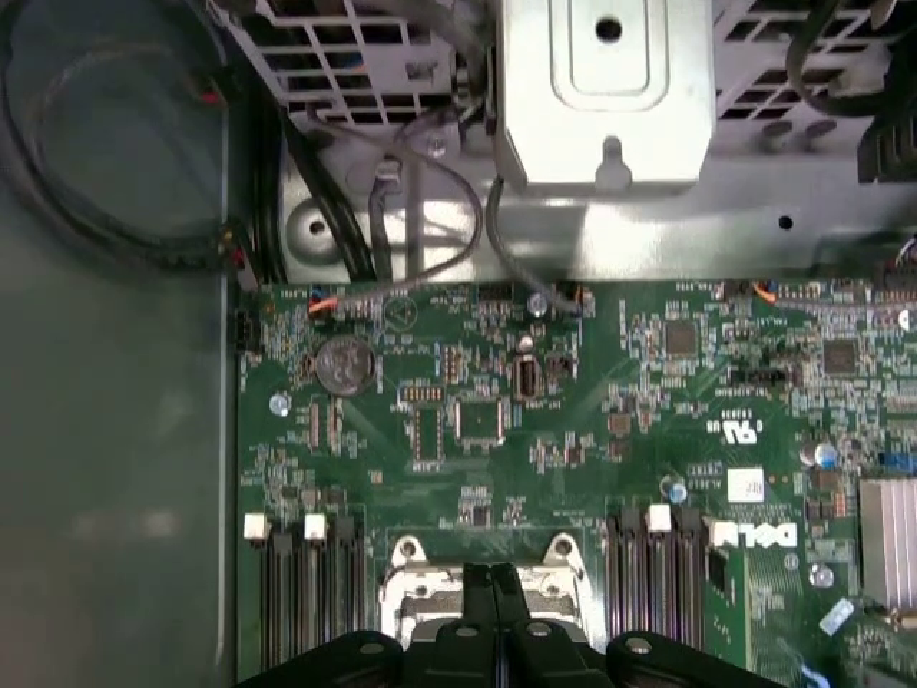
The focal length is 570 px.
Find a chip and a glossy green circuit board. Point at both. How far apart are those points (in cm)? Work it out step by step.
Chip: pixel (679, 330), depth: about 20.6 cm
Glossy green circuit board: pixel (492, 429), depth: about 20.6 cm
Offset in the image plane: about 7.7 cm
Depth offset = 20.6 - 20.6 = 0.0 cm
Straight-line distance = sqrt(offset in the image plane^2 + depth offset^2) = sqrt(7.7^2 + 0.0^2) = 7.7 cm
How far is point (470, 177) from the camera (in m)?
0.224
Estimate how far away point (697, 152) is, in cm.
12.7
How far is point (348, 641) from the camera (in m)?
0.103
